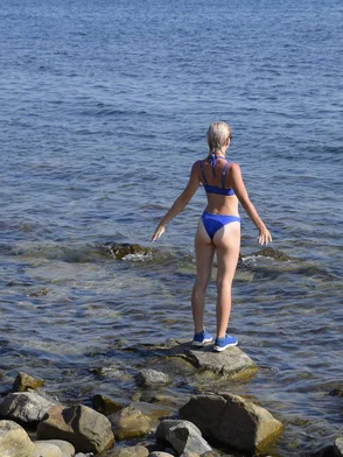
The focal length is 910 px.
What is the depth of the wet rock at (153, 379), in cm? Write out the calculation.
Endpoints: (134, 378), (171, 379)
Actual size ~ 36.9 cm
Size in the image = sqrt((171 - 134)**2 + (379 - 378)**2) = 37 px
Distance from the camera = focal length * actual size / size in the image = 910 * 36.9 / 37 = 907.5 cm
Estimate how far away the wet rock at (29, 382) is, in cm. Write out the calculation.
Endpoints: (13, 382), (44, 382)
Actual size ~ 29.6 cm
Size in the image = 44 - 13 = 31 px
Distance from the camera = focal length * actual size / size in the image = 910 * 29.6 / 31 = 868.9 cm
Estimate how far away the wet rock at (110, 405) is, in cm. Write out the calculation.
Endpoints: (92, 396), (121, 409)
Actual size ~ 29.5 cm
Size in the image = sqrt((121 - 92)**2 + (409 - 396)**2) = 32 px
Distance from the camera = focal length * actual size / size in the image = 910 * 29.5 / 32 = 838.9 cm
